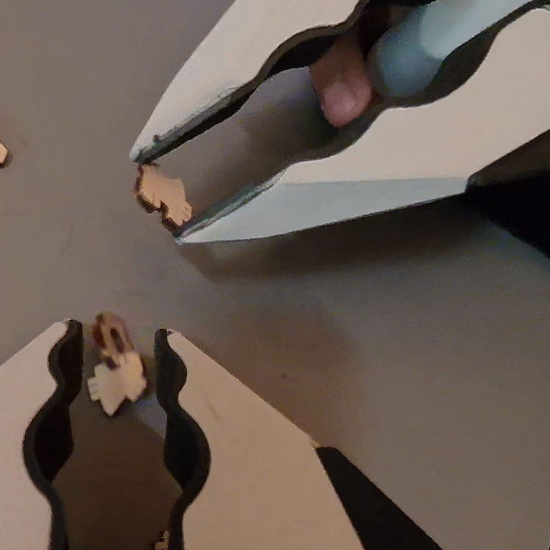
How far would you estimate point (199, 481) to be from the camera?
87 mm

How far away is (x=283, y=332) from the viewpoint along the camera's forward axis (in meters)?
0.202

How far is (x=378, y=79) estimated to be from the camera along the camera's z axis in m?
0.199

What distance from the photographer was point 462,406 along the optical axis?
243mm

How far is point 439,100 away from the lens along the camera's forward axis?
14.6 cm

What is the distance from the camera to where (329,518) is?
0.080m
